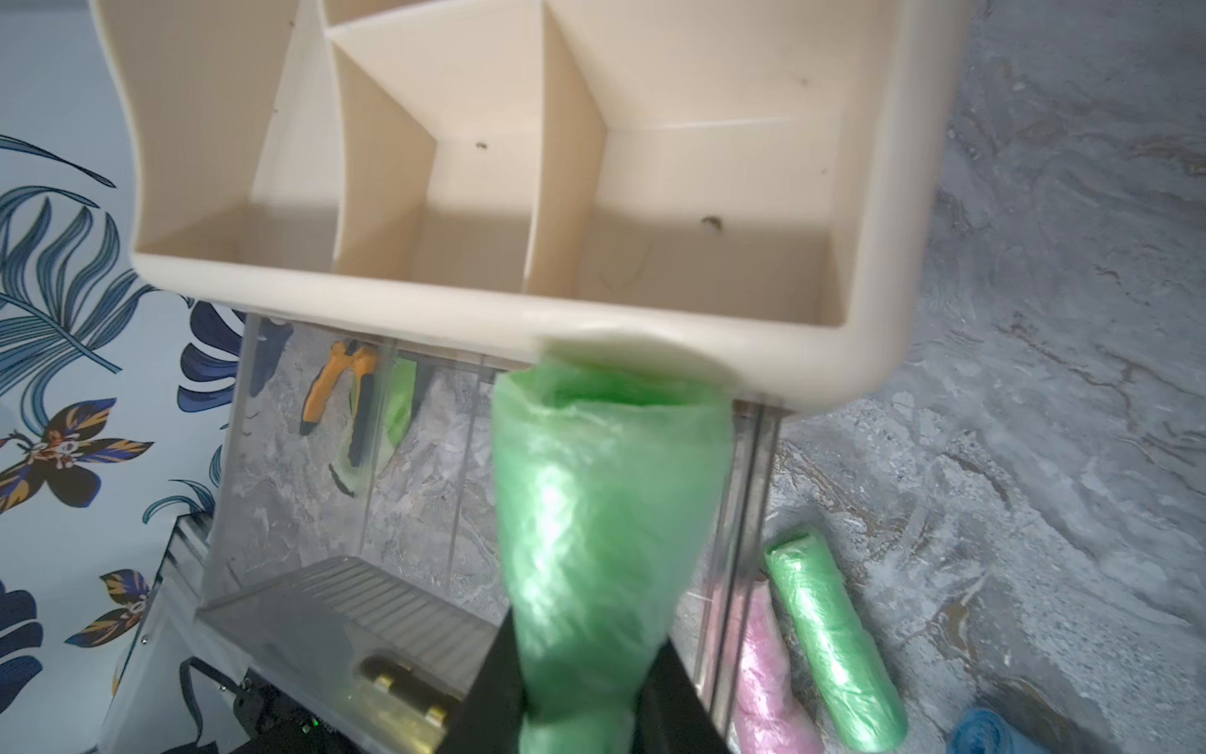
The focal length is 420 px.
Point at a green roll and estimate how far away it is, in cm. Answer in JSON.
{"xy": [852, 679], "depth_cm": 22.9}
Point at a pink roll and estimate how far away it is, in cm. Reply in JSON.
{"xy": [772, 721], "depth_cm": 24.0}
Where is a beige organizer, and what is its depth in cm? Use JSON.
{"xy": [622, 181], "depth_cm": 9.9}
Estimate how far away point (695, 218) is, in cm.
9.2
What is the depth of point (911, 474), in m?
0.26
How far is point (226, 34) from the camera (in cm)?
13.2
